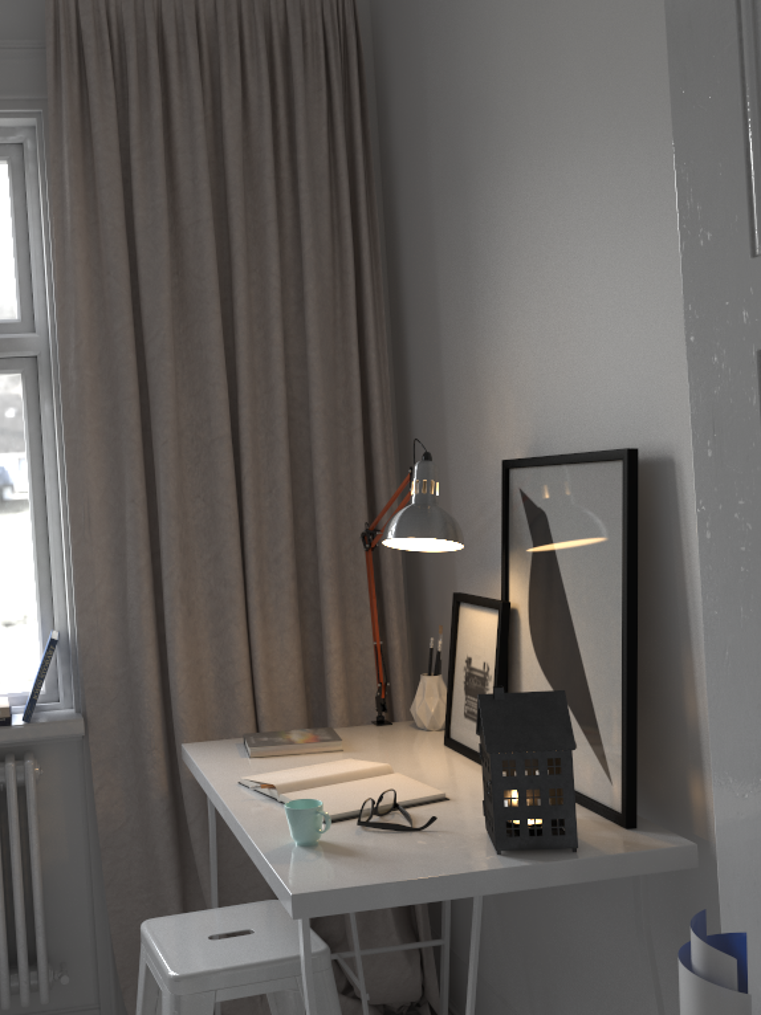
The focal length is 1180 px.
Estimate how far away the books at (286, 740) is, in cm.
265.1
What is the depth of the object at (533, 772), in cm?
186.0
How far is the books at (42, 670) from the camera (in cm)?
299.0
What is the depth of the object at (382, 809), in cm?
200.4
